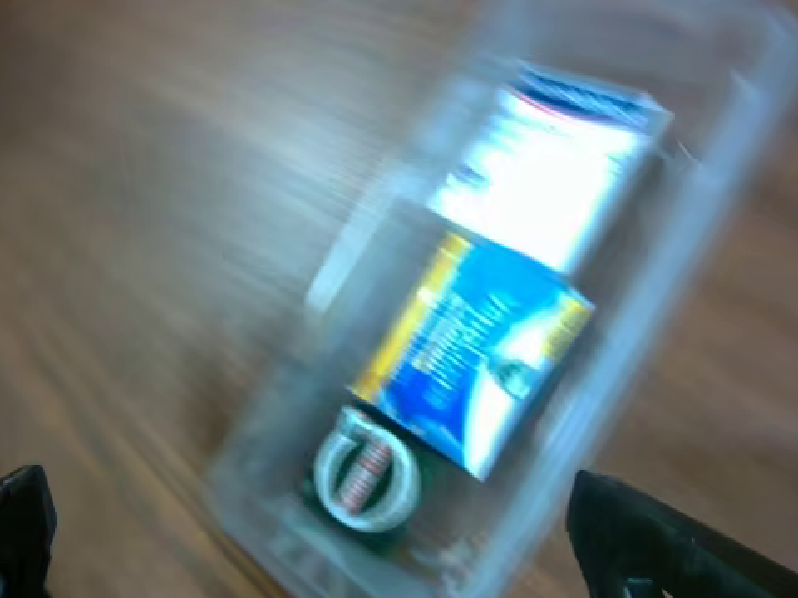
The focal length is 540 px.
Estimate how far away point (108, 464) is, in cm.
38.7
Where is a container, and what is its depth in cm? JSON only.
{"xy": [712, 52], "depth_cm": 32.8}
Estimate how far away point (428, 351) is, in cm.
29.8
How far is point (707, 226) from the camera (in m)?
0.304
